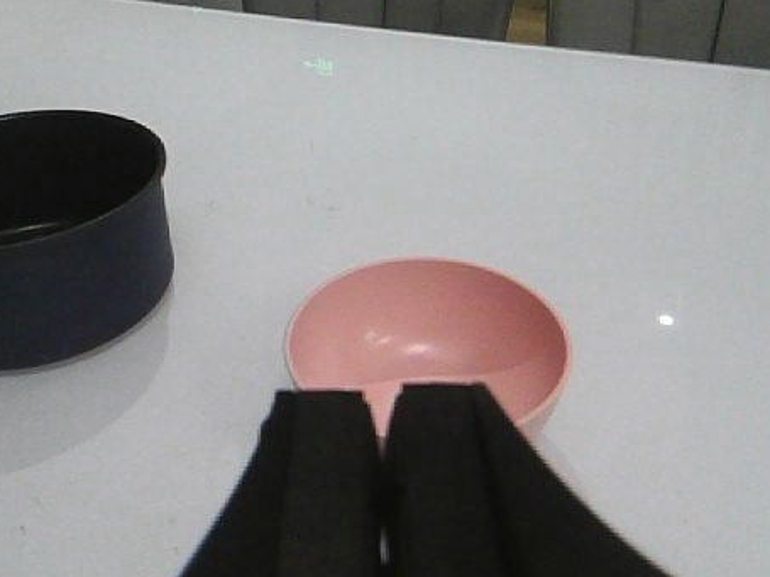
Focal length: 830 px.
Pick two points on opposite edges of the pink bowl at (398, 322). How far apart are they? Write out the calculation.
Physical span ≈ 13.1 cm
Edges: (286, 346), (569, 349)
Span in the image = √((569 − 286)² + (349 − 346)²) = 283 px
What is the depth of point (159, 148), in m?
0.495
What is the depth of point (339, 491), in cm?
9.4
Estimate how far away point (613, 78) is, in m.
0.819
